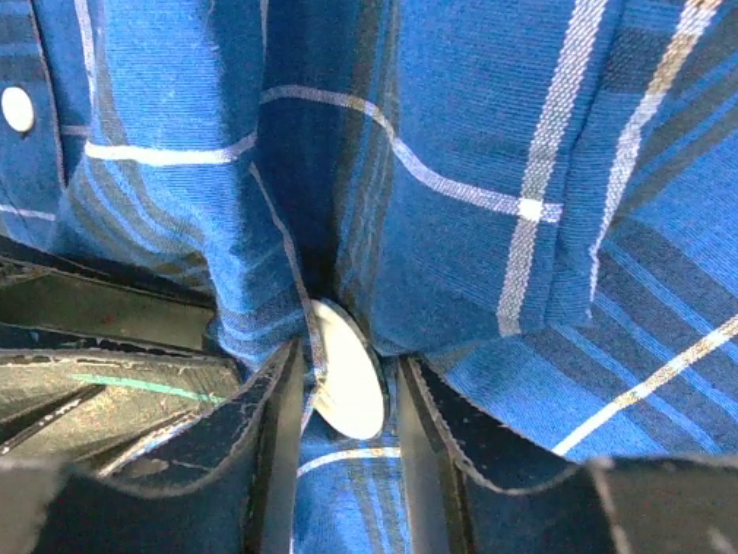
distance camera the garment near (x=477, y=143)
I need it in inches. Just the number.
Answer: 3.6
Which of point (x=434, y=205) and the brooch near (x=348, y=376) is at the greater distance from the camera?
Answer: brooch near (x=348, y=376)
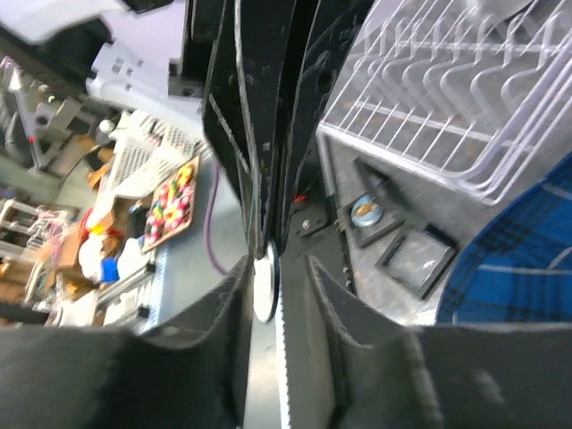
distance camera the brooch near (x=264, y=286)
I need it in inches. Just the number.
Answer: 6.1
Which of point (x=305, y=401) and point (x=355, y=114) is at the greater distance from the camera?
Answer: point (x=355, y=114)
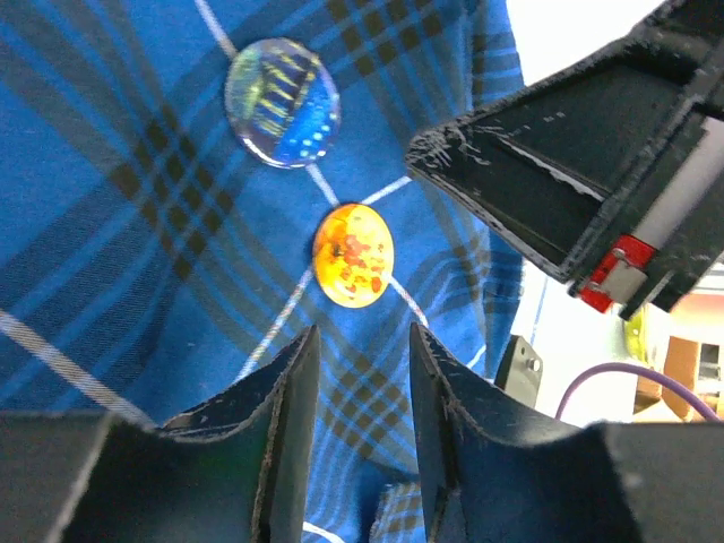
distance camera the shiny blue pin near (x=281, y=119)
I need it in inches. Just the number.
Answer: 5.9
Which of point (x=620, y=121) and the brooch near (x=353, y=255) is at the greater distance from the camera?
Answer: brooch near (x=353, y=255)
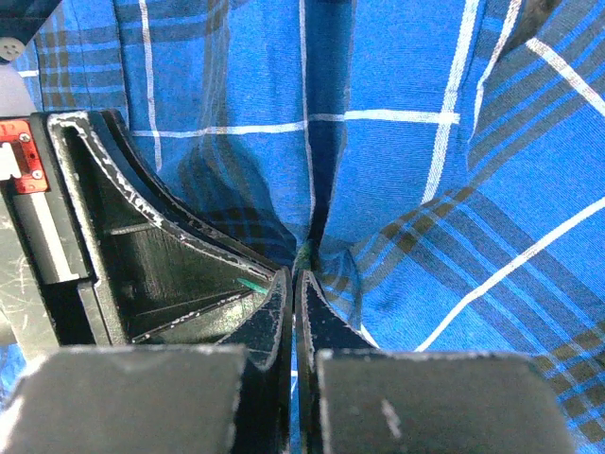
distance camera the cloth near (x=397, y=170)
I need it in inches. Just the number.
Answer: 4.8
